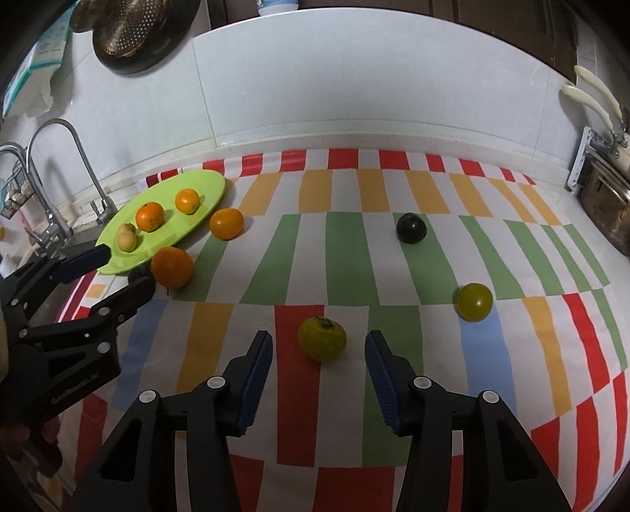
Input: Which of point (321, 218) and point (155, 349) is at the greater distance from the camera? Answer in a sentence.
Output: Between point (155, 349) and point (321, 218), the one that lies farther from the camera is point (321, 218).
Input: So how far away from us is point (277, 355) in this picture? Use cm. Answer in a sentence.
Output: The distance from the camera to point (277, 355) is 14.9 cm.
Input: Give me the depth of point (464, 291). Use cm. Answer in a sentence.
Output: The estimated depth of point (464, 291) from the camera is 14.9 cm.
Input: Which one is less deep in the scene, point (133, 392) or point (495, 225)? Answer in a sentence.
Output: The nearer to the camera, of point (133, 392) and point (495, 225), is point (133, 392).
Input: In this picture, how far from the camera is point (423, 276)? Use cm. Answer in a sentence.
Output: Relative to the camera, point (423, 276) sits at a depth of 18.2 cm.
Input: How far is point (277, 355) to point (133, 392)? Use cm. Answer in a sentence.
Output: As the crow flies, point (277, 355) to point (133, 392) is 12.4 cm.
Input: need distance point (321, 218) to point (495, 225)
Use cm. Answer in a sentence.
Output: As the crow flies, point (321, 218) to point (495, 225) is 19.7 cm.
